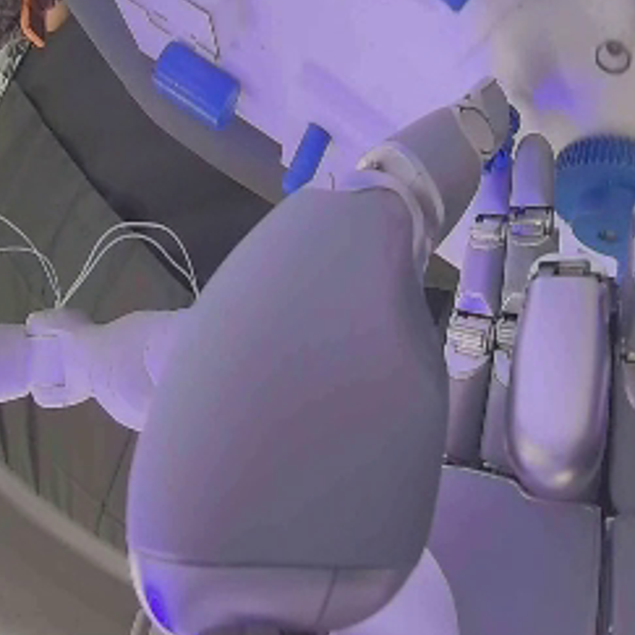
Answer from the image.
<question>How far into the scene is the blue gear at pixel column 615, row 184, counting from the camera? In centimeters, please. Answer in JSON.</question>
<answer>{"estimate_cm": 8.9}</answer>
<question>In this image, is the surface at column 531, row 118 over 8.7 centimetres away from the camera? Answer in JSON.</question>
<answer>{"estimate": true}</answer>
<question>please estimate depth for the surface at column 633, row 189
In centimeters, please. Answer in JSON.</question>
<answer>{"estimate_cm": 8.4}</answer>
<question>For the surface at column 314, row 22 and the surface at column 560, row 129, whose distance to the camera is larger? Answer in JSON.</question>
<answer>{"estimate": "surface at column 314, row 22"}</answer>
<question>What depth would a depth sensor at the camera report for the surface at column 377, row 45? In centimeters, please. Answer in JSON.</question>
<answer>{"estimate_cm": 12.5}</answer>
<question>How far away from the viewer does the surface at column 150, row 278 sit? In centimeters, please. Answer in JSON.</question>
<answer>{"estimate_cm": 131.2}</answer>
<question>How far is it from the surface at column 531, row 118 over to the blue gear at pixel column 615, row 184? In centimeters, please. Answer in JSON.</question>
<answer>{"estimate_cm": 3.9}</answer>
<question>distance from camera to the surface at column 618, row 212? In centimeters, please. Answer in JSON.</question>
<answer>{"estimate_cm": 9.5}</answer>
